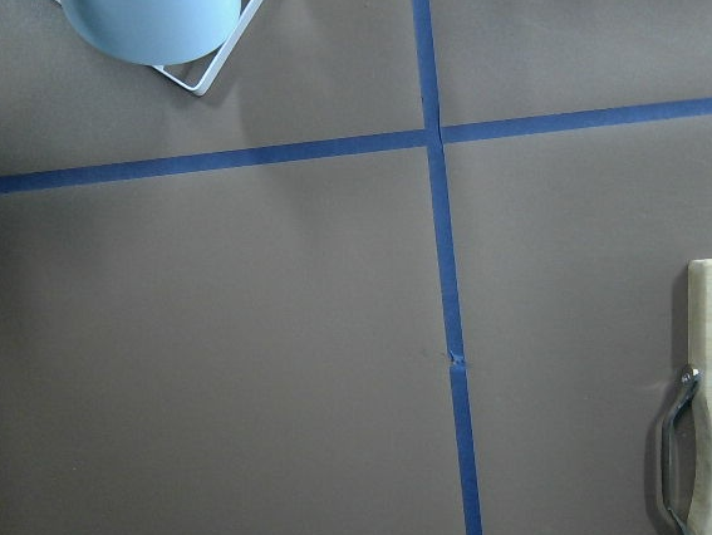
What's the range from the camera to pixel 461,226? ~349 millimetres
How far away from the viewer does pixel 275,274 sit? ~349 millimetres
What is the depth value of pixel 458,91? ~344 millimetres
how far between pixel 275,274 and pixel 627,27 ~252 millimetres
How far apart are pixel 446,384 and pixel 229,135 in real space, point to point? ~198 millimetres
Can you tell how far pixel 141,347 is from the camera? ~350 millimetres
